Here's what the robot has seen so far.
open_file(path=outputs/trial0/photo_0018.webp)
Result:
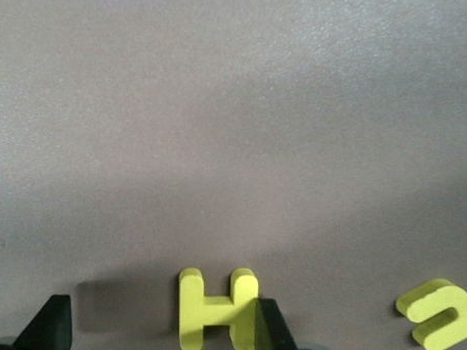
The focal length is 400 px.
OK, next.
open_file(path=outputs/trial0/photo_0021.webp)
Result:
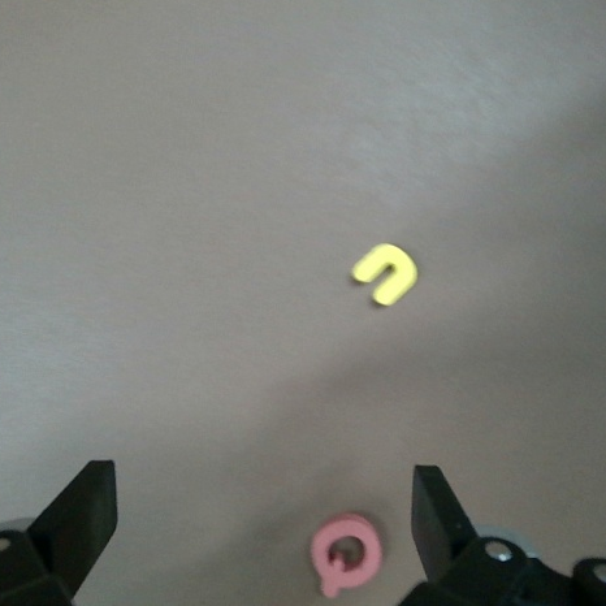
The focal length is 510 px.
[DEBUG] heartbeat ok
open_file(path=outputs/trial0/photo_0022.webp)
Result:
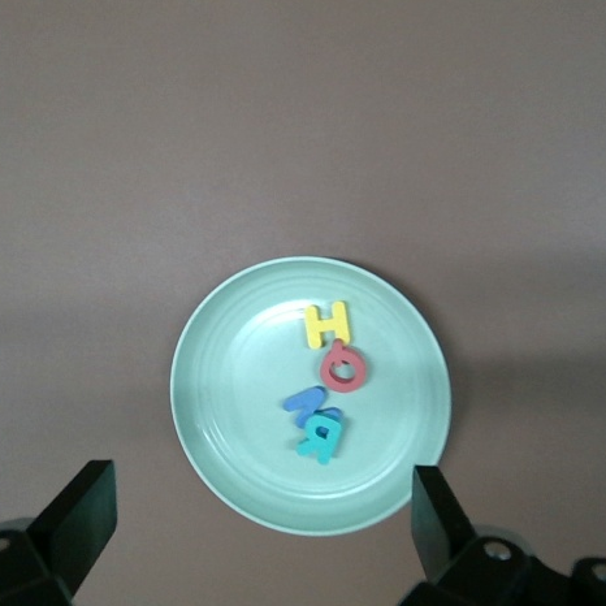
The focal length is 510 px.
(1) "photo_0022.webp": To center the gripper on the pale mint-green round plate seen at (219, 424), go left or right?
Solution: The pale mint-green round plate seen at (219, 424)? left.
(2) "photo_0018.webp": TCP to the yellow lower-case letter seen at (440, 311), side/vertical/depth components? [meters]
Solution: Shift 0.110 metres to the right, 0.009 metres up and 0.009 metres back.
